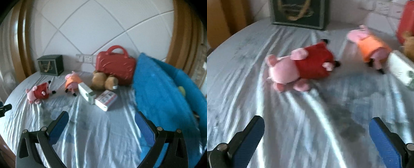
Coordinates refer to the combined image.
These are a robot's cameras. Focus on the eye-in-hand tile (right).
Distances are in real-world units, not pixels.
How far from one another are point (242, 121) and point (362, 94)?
342mm

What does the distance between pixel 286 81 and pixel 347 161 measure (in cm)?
25.3

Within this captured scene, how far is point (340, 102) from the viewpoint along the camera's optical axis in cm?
37.9

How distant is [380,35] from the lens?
0.599 m

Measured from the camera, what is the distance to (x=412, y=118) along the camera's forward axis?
0.331m

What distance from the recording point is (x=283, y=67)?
361mm

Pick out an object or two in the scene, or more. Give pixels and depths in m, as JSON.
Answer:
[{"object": "dark green box", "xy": [300, 8], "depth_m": 0.537}, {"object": "red dress", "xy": [302, 67], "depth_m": 0.367}, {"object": "grey cloth-covered table", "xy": [293, 153], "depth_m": 0.289}]

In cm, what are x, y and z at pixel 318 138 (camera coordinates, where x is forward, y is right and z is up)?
(31.2, 1.8, -12.5)

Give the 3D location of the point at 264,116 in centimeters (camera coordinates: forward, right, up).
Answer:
(34.6, -11.9, -8.4)

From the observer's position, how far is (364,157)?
0.275 meters

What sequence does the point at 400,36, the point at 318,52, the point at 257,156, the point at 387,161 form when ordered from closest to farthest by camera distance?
1. the point at 387,161
2. the point at 257,156
3. the point at 318,52
4. the point at 400,36

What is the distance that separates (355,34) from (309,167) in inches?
18.43

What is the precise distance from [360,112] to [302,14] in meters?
0.455

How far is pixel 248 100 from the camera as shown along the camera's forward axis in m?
0.376

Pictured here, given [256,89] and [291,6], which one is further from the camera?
[291,6]

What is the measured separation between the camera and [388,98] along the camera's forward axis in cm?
38.1

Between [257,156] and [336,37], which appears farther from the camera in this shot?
[336,37]

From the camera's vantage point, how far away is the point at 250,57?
49.7 cm
